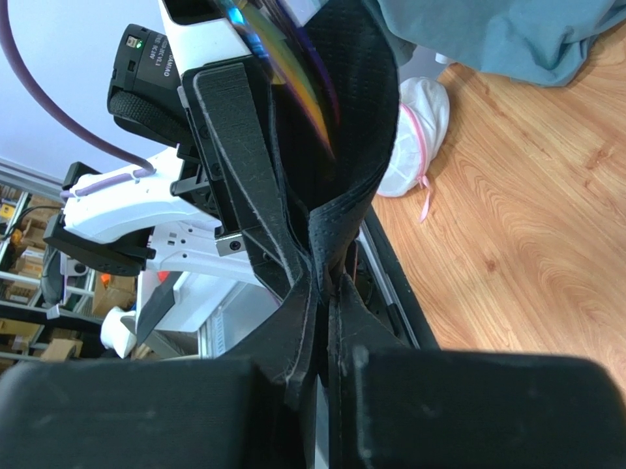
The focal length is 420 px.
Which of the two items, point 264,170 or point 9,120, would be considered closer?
point 264,170

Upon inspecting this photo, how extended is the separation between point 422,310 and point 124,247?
397mm

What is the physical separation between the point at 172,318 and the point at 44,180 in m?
0.42

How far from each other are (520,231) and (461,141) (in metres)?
0.19

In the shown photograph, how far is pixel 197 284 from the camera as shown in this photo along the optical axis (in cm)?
96.3

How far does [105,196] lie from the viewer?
41.7cm

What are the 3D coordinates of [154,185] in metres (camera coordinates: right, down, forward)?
(-0.143, -0.044, 0.381)

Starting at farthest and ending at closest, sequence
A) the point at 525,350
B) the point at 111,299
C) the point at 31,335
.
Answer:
the point at 31,335, the point at 111,299, the point at 525,350

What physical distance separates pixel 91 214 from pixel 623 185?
0.55 m

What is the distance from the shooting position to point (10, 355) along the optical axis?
14.215ft

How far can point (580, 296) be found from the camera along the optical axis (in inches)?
17.07

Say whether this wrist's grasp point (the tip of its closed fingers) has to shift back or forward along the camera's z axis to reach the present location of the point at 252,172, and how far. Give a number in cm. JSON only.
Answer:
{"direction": "forward", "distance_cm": 2.2}

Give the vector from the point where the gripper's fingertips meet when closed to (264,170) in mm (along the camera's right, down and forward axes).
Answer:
(-22, -43, 22)

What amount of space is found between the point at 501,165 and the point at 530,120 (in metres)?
0.07

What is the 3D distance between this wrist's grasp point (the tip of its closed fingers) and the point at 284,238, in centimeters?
2.3

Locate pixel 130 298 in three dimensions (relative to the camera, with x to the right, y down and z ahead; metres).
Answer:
(-1.717, 0.605, 3.997)

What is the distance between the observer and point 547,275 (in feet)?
1.53

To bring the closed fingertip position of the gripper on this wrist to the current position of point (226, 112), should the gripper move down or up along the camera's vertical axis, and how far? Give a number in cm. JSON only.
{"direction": "up", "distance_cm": 6.6}

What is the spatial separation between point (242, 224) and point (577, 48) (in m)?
0.51

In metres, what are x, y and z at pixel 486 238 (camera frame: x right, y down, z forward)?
(0.227, 0.005, 0.544)

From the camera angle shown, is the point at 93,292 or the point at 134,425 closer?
the point at 134,425

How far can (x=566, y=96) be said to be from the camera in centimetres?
51.6

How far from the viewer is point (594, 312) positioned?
1.371ft

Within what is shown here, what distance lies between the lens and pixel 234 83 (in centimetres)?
17.0

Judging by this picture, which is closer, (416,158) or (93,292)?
(416,158)

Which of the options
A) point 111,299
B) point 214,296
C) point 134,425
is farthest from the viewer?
point 111,299

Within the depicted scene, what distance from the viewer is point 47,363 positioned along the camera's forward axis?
0.04 metres
